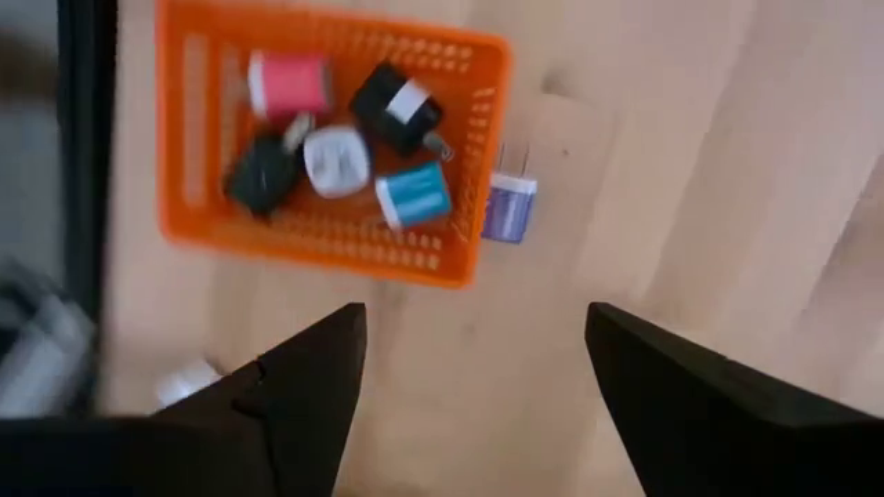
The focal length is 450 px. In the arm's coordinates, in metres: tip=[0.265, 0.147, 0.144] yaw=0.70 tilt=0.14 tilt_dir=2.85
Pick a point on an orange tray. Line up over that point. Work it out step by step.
Orange tray: at (207, 220)
Spot straight below the gripper: (480, 232)
Error right in the picture ≈ -0.137 m
Error up in the picture ≈ 0.003 m
Picture right, in the arm's axes = (cos(yaw), sin(yaw)) = (cos(0.70), sin(0.70)) = (0.765, 0.644)
Picture up, in the arm's axes = (-sin(yaw), cos(yaw)) = (-0.644, 0.765)
Move = error right × picture right + error up × picture up = -0.137 × (0.765, 0.644) + 0.003 × (-0.644, 0.765) = (-0.107, -0.086) m
New position = tip + move = (0.265, 0.147) + (-0.107, -0.086) = (0.158, 0.061) m
Distance to move = √((-0.107)² + (-0.086)²) = 0.137 m
Lined up to begin with (within 0.02 m)? 0.137 ≥ 0.02, so no
